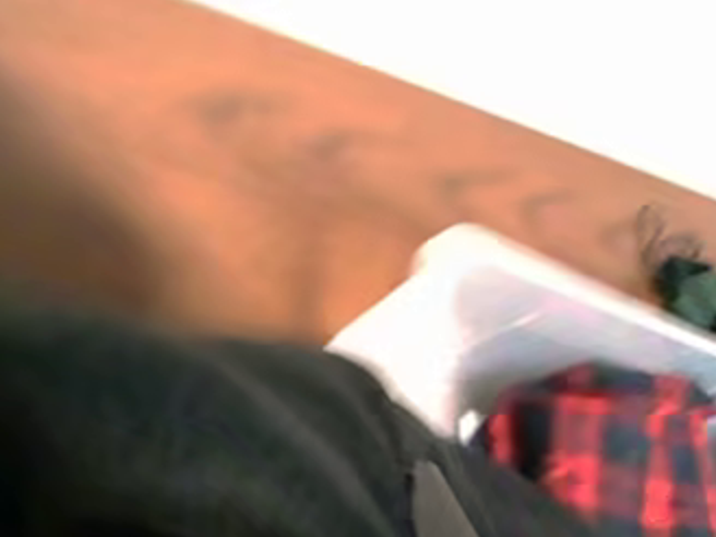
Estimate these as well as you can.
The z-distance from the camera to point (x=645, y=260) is 723 mm.
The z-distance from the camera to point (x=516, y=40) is 581 mm.
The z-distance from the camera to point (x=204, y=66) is 492 mm.
